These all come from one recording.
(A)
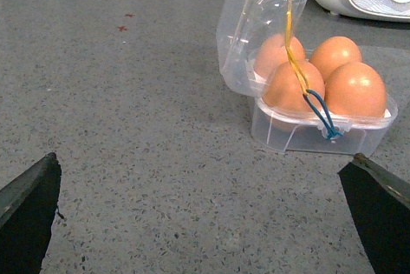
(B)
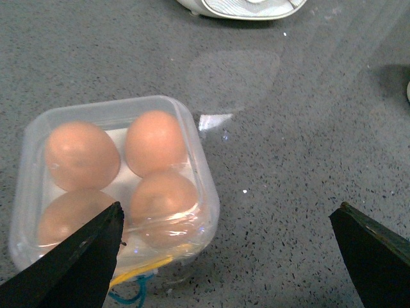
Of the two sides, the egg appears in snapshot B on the left.
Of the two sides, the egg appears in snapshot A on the right.
